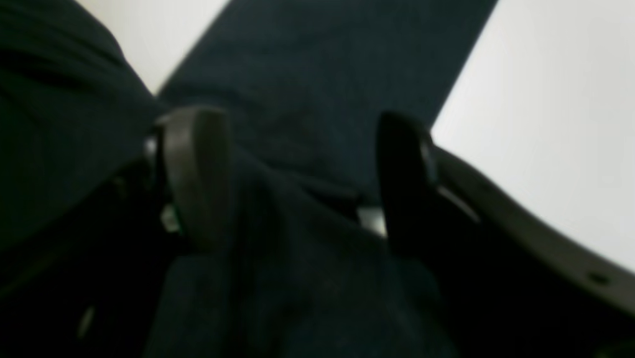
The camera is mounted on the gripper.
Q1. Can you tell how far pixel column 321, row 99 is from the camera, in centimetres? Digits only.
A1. 15.9

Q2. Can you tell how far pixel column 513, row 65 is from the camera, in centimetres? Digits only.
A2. 16.1

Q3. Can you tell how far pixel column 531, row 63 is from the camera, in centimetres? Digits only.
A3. 16.0

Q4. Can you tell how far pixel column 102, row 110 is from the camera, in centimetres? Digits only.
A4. 17.1

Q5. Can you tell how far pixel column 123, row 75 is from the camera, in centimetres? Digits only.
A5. 17.7

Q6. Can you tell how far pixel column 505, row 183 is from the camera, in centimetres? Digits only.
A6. 15.3

